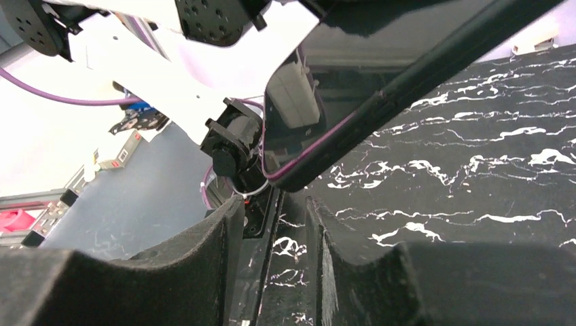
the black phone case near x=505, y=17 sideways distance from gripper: right 6 cm
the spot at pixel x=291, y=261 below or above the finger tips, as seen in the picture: below
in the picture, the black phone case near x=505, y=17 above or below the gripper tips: above
